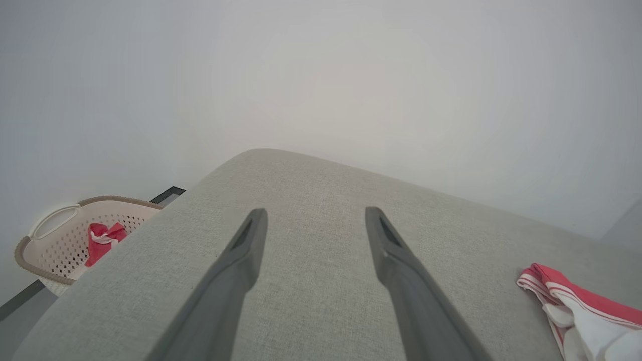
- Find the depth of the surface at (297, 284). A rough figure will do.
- 10 in
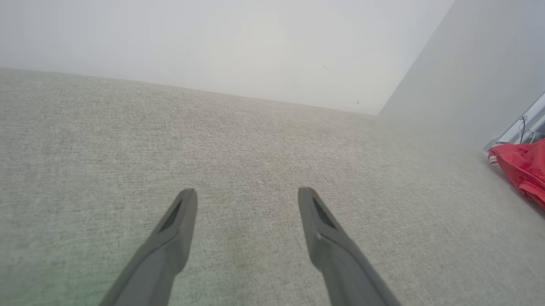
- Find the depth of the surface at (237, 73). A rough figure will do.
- 19 in
